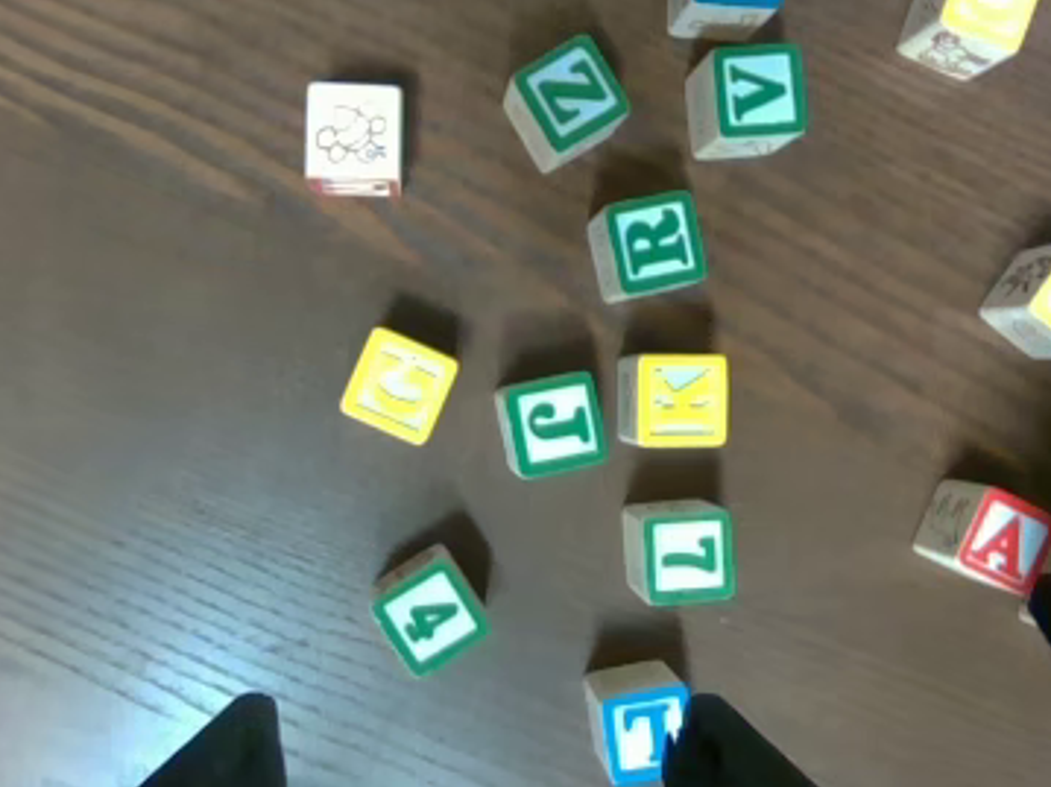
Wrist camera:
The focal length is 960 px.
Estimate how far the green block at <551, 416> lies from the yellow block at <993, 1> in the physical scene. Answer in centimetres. ~20.4 cm
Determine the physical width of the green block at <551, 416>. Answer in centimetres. ~3.2 cm
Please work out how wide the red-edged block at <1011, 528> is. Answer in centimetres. ~2.9 cm
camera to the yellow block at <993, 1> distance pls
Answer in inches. ~12.4 in
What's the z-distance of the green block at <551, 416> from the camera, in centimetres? ~31.0 cm
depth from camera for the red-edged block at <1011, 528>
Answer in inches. ~12.7 in
